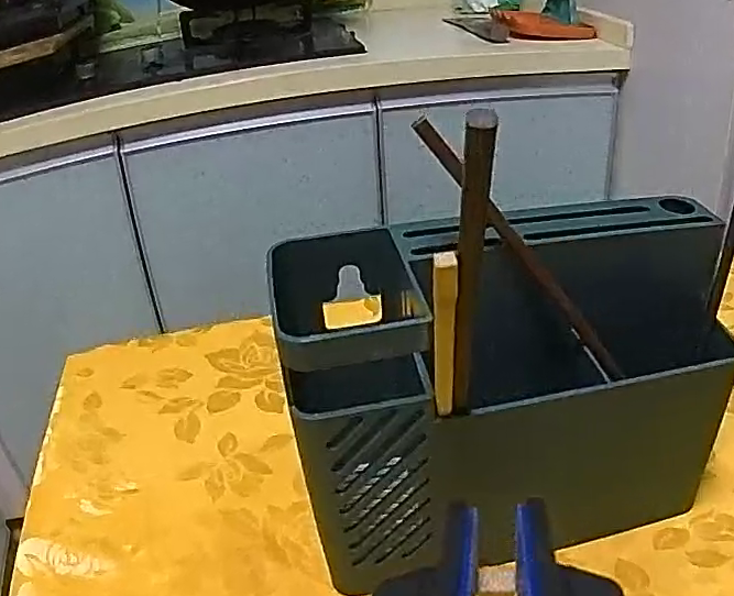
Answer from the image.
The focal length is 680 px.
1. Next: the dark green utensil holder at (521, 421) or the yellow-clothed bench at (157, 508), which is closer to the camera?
the dark green utensil holder
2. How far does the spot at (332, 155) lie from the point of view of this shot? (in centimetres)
approximately 96.0 centimetres
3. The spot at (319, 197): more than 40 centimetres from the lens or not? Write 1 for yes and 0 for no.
1
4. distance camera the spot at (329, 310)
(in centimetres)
approximately 55.3 centimetres
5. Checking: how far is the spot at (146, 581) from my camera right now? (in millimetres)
approximately 341 millimetres
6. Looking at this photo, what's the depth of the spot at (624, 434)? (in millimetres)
approximately 294 millimetres
